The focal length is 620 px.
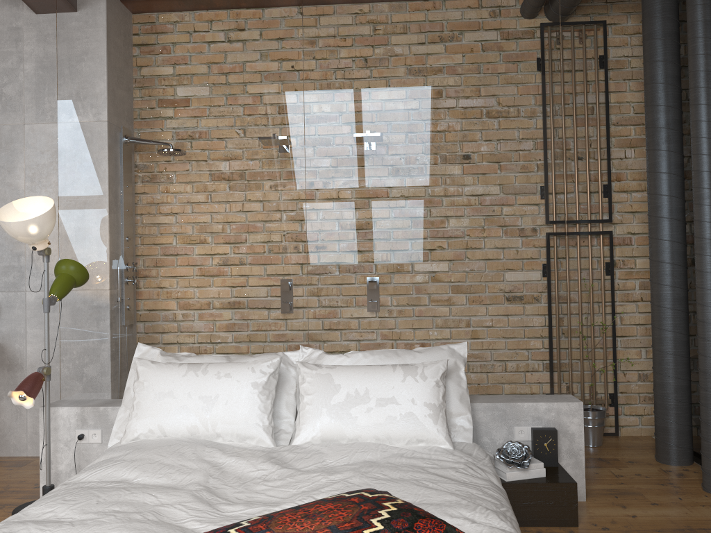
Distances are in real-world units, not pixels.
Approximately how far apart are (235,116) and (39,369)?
65.5 inches

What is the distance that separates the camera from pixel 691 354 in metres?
3.80

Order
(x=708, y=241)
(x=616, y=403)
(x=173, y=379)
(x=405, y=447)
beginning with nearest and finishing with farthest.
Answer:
(x=405, y=447) < (x=173, y=379) < (x=708, y=241) < (x=616, y=403)

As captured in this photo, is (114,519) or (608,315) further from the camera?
(608,315)

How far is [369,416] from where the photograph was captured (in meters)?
2.73

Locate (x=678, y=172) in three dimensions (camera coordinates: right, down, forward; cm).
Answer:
(192, -56, 365)

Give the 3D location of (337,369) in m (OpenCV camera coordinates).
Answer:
(-0.09, 0.48, 2.88)

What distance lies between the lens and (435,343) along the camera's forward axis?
3.35 metres

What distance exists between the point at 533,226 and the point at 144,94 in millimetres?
2282

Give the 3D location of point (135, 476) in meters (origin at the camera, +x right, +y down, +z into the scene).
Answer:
(-0.85, 0.81, 2.37)

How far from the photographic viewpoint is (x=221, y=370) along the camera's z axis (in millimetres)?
2883

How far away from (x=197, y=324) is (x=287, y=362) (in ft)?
2.01

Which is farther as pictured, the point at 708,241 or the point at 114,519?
the point at 708,241

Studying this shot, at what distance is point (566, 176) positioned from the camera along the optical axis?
428 cm

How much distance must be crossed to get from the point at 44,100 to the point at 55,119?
0.15 metres

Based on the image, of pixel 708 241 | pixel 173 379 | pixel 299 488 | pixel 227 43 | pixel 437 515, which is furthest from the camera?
pixel 227 43

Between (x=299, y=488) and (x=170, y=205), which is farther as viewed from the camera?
(x=170, y=205)

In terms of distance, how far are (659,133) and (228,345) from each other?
2.82 meters

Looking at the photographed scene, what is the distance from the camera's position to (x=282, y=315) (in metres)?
3.40

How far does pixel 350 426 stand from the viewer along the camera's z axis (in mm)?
2717

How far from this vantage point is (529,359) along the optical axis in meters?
3.32

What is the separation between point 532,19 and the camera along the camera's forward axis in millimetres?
3352

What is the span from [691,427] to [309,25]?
3226 millimetres
